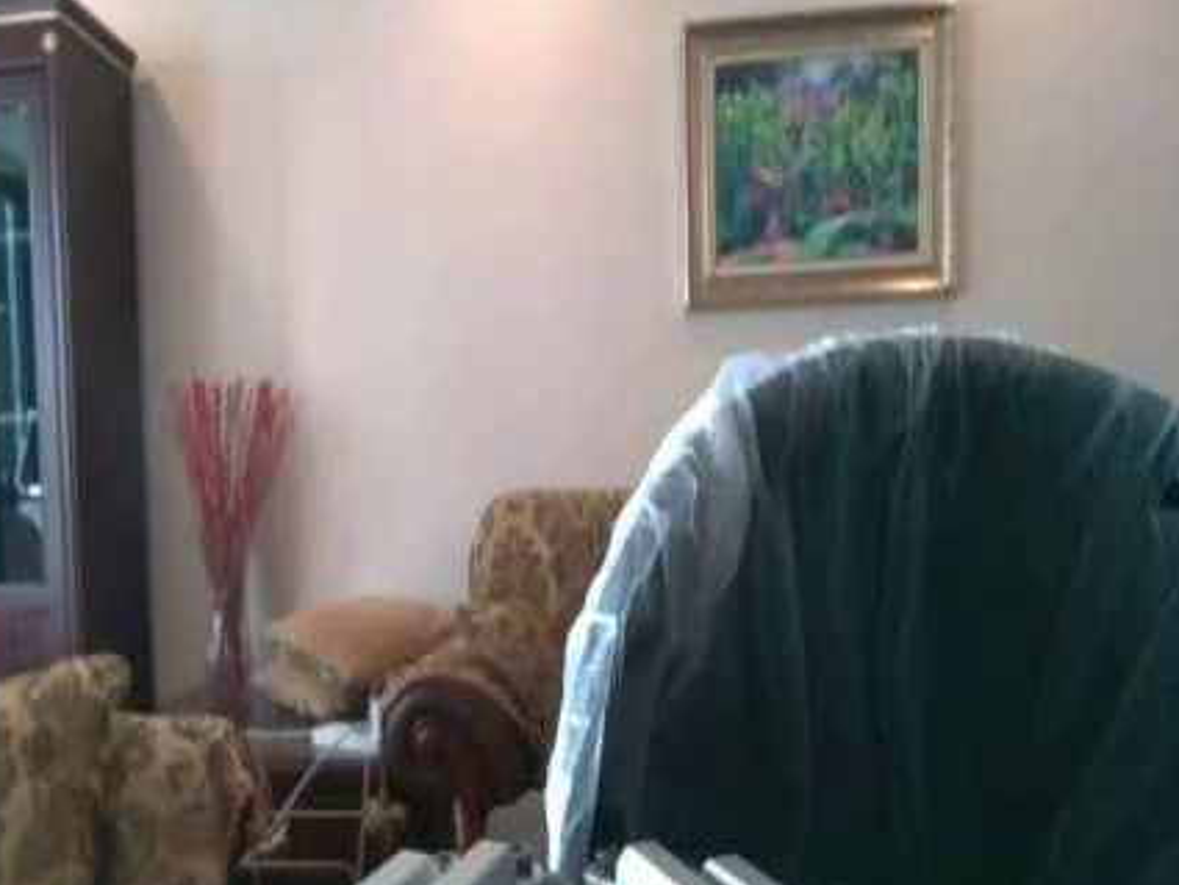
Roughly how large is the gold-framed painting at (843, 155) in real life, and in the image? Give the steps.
Actual size ≈ 76.7 cm
Opposite edges: (688, 159), (955, 153)
Size in pixels = √((955 − 688)² + (159 − 153)²) = 267 px
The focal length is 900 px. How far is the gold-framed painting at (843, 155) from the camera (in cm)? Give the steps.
Distance from the camera = focal length × actual size / size in pixels = 900 × 76.7 / 267 = 258.5 cm
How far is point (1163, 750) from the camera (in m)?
0.232
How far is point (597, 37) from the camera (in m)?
2.758
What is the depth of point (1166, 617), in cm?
23.3
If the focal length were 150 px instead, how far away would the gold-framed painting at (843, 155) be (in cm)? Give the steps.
Distance from the camera = focal length × actual size / size in pixels = 150 × 76.7 / 267 = 43.1 cm
